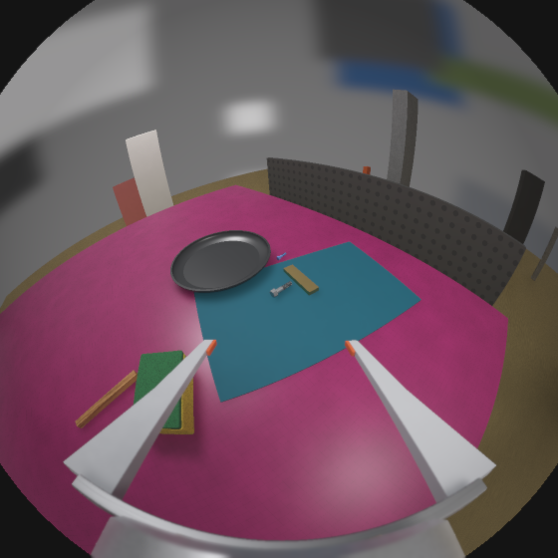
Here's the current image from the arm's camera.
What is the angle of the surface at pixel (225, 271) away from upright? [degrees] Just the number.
90
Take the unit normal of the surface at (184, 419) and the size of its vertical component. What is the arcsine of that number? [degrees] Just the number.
1
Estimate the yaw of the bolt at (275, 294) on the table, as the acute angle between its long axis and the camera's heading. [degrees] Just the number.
54
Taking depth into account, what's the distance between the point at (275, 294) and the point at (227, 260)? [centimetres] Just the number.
15.4
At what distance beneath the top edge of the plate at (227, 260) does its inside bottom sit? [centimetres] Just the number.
1.6
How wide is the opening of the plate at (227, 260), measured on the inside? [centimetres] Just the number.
21.1
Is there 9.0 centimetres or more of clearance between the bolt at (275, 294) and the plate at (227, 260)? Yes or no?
no
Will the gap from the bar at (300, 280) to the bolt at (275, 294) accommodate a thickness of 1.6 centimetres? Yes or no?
no
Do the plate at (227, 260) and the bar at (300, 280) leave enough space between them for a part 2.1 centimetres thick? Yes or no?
yes
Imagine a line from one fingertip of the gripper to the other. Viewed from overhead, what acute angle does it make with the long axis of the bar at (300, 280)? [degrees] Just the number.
58
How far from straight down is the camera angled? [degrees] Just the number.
49
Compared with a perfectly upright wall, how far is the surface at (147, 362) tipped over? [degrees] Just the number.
90
